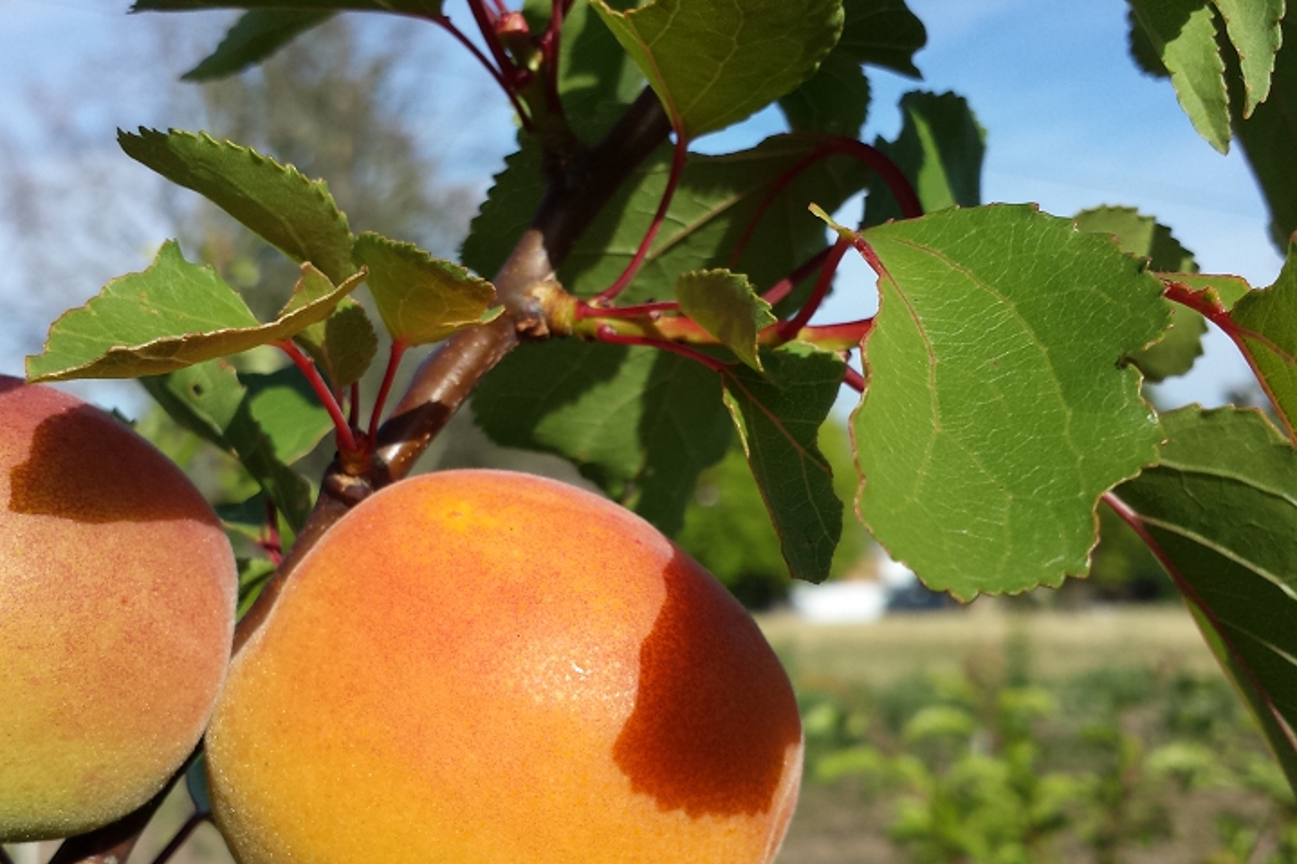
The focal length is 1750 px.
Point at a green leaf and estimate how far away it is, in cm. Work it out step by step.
Pixel: (1000, 394)
Edge pixels: (971, 596), (1025, 206)
Span in pixels = √((1025 - 971)² + (596 - 206)²) = 394 px
Physical span ≈ 3.1 cm
Distance from the camera = focal length × physical span / span in pixels = 1750 × 3.1 / 394 = 13.8 cm
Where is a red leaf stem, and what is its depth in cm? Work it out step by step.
Pixel: (653, 222)
Edge pixels: (608, 302), (686, 132)
Span in pixels = √((686 - 608)² + (302 - 132)²) = 187 px
Physical span ≈ 1.9 cm
Distance from the camera = focal length × physical span / span in pixels = 1750 × 1.9 / 187 = 17.8 cm
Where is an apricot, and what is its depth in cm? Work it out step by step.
Pixel: (504, 747)
Edge pixels: (233, 671), (785, 828)
Span in pixels = √((785 - 233)² + (828 - 671)²) = 574 px
Physical span ≈ 5.2 cm
Distance from the camera = focal length × physical span / span in pixels = 1750 × 5.2 / 574 = 15.9 cm
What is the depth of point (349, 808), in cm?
15.4
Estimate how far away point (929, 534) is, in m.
0.13
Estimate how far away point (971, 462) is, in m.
0.14
